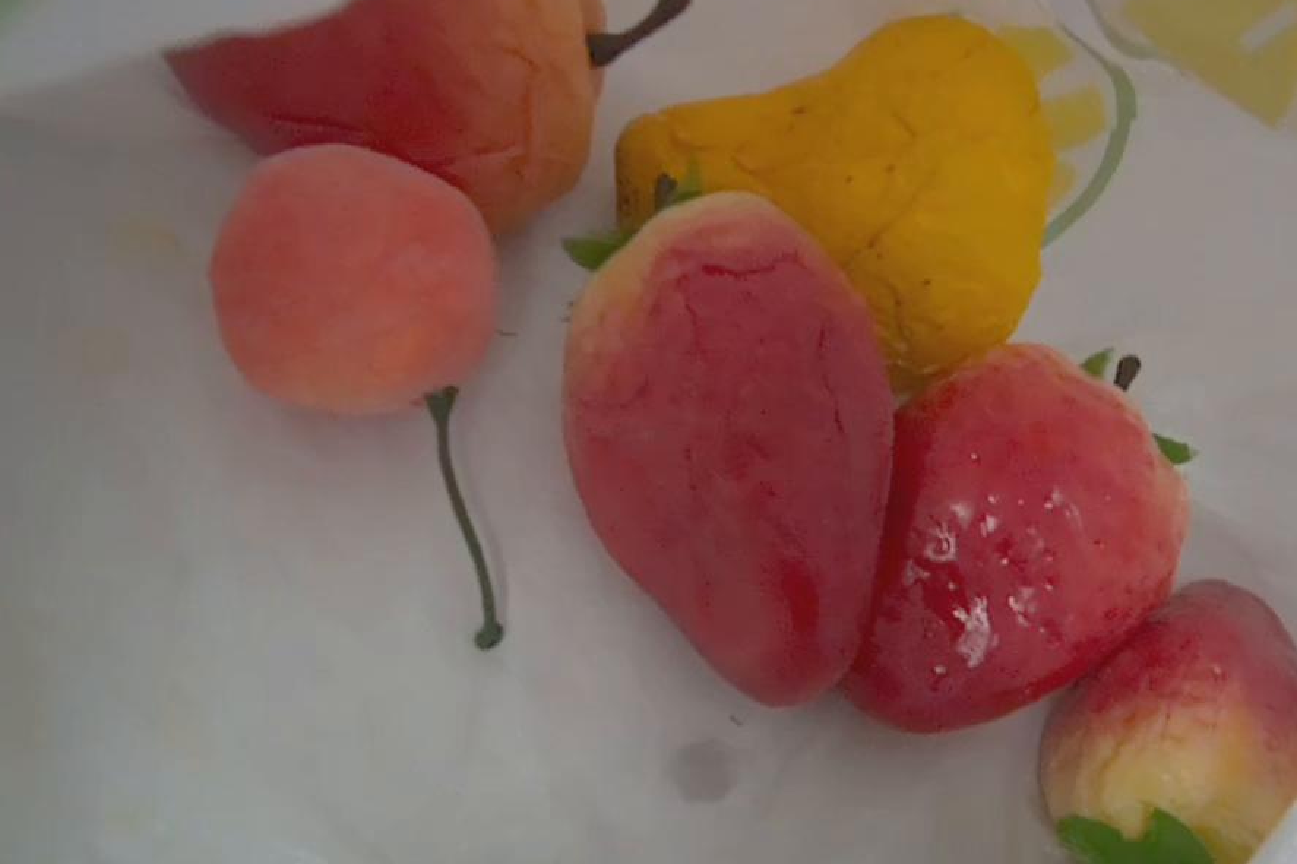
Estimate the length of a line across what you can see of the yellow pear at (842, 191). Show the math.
Actual size ≈ 6.1 cm
Opposite edges: (800, 79), (917, 389)
Size in the image = √((917 - 800)² + (389 - 79)²) = 331 px
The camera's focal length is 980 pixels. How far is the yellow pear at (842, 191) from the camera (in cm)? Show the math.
Depth = focal length · actual size / size in the image = 980 · 6.1 / 331 = 18.1 cm
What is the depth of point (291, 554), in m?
0.154
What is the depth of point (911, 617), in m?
0.168
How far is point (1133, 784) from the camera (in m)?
0.166
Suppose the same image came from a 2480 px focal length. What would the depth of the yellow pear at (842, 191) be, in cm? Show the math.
Depth = focal length · actual size / size in the image = 2480 · 6.1 / 331 = 45.7 cm
